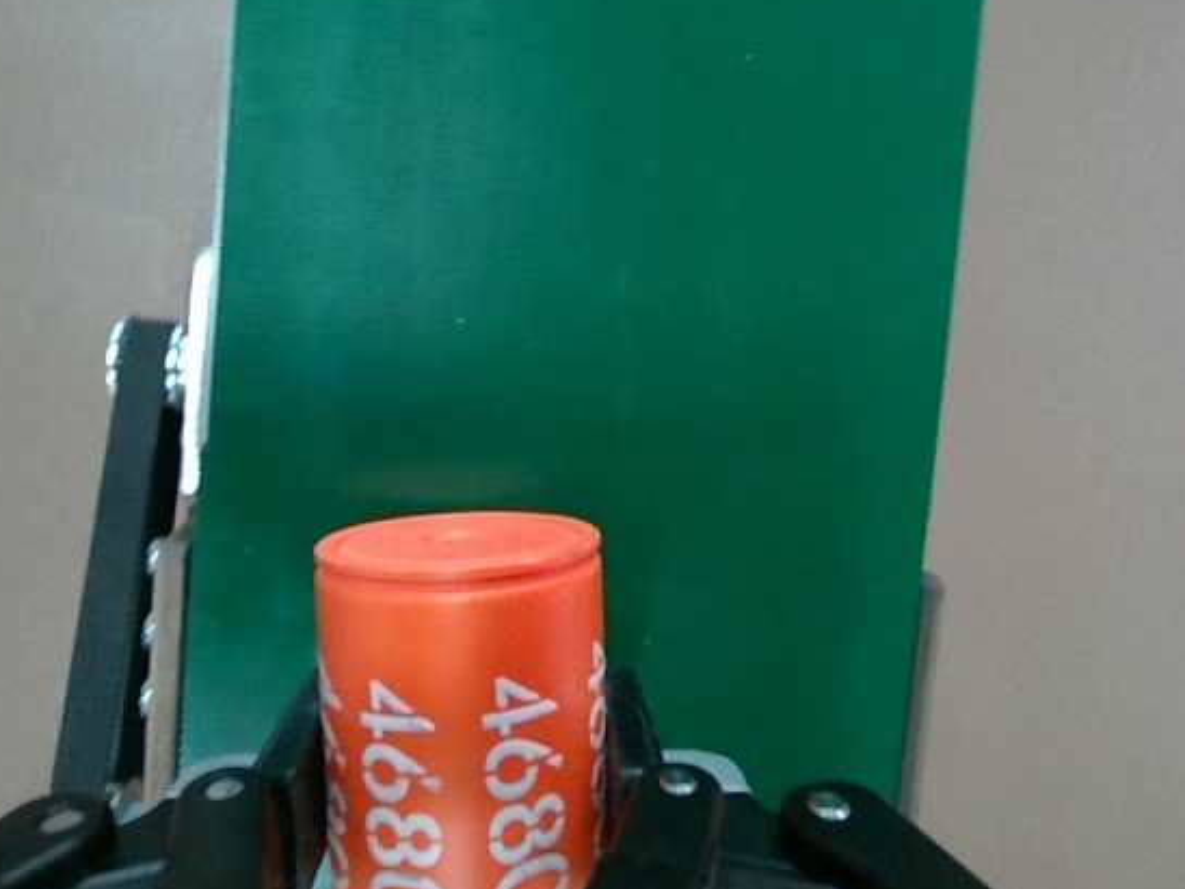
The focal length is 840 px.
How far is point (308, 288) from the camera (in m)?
0.16
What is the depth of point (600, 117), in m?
0.16
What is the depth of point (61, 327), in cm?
21.7
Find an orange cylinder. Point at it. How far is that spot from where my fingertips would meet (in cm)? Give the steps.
Where the fingertips would meet: pixel (475, 711), depth ≈ 16.4 cm
Orange cylinder: pixel (461, 621), depth ≈ 11.3 cm
Forward = object depth - fingertip depth = 11.3 - 16.4 = -5.1 cm
Right of the fingertips ≈ 0.1 cm
Down from the fingertips ≈ -3.2 cm
Total distance = sqrt(forward^2 + right^2 + down^2) = sqrt((-5.1)^2 + 0.1^2 + (-3.2)^2) = 6.0 cm
